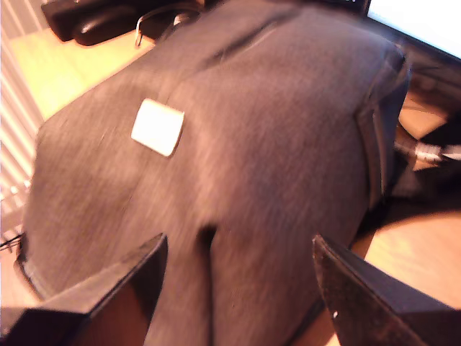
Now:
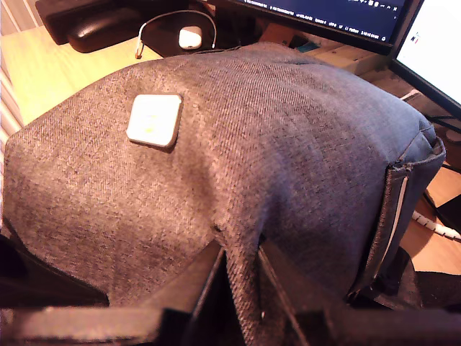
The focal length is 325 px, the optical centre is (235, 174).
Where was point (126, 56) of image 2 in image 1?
[126, 46]
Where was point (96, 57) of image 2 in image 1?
[99, 49]
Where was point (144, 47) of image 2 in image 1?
[142, 36]
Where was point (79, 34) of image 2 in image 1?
[82, 31]
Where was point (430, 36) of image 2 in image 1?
out of view
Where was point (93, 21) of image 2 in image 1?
[94, 19]
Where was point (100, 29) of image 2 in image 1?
[101, 25]
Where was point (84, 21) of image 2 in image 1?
[86, 19]
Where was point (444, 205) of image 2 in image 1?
[423, 137]
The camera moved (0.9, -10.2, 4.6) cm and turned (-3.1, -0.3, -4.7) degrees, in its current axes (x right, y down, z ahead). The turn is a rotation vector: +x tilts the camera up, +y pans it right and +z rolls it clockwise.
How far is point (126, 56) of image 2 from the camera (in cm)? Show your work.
Match in image 1: (126, 46)
Lens distortion: small
Without the rotation = (126, 46) rotated by (3.1, 0.3, 4.7) degrees = (137, 17)
Shift in y = 17 - 56 = -39 px
Pixels from centre = 17 - 174 = -157 px
Depth = (focal length * move down - pixels from centre * move ahead) / shift = (325 * (-10.2) - (-157) * 4.6) / (-39) = (-3315 - (-722.2)) / (-39) = -2592.8 / (-39) = 66.5 cm
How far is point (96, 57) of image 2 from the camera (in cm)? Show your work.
Match in image 1: (99, 49)
Lens distortion: small
Without the rotation = (99, 49) rotated by (3.1, 0.3, 4.7) degrees = (109, 18)
Shift in y = 18 - 57 = -39 px
Pixels from centre = 18 - 174 = -156 px
Depth = (focal length * move down - pixels from centre * move ahead) / shift = (325 * (-10.2) - (-156) * 4.6) / (-39) = (-3315 - (-717.6)) / (-39) = -2597.4 / (-39) = 66.6 cm
